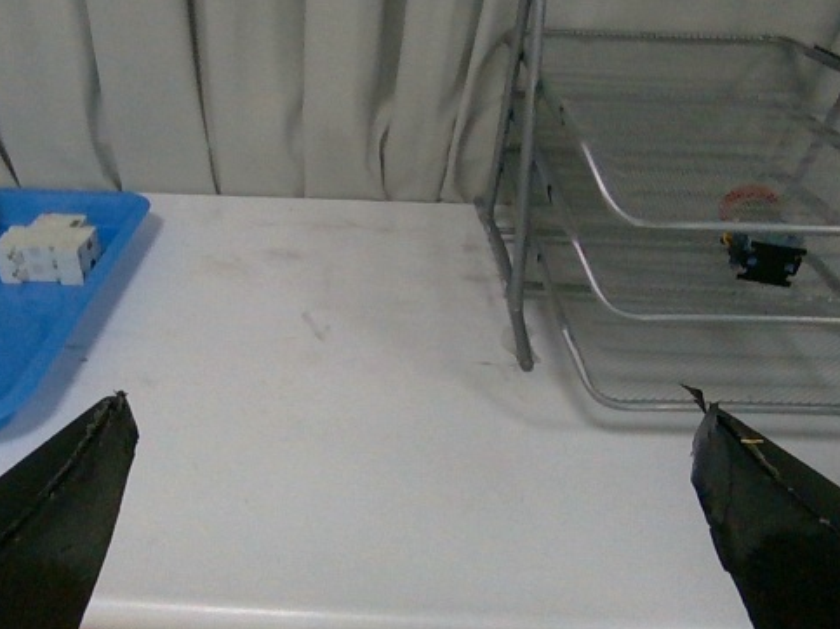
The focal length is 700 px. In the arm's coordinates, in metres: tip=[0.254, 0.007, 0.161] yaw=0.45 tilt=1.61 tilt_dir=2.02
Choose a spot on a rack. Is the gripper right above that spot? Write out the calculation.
Rack: at (531, 178)
Spot straight below the gripper: below the image
Gap right in the image ≈ 0.136 m
Gap up in the image ≈ 0.401 m
Image right, in the arm's axes = (cos(yaw), sin(yaw)) = (cos(0.45), sin(0.45)) = (0.900, 0.435)
Image up, in the arm's axes = (-sin(yaw), cos(yaw)) = (-0.435, 0.900)
Move = gap right · image right + gap up · image up = 0.136 · (0.900, 0.435) + 0.401 · (-0.435, 0.900) = (-0.052, 0.420) m
Goal = tip + move = (0.254, 0.007) + (-0.052, 0.420) = (0.202, 0.427) m
Distance to move = √((-0.052)² + 0.420²) = 0.423 m
Lined up (within 0.02 m)? 0.423 ≥ 0.02, so no
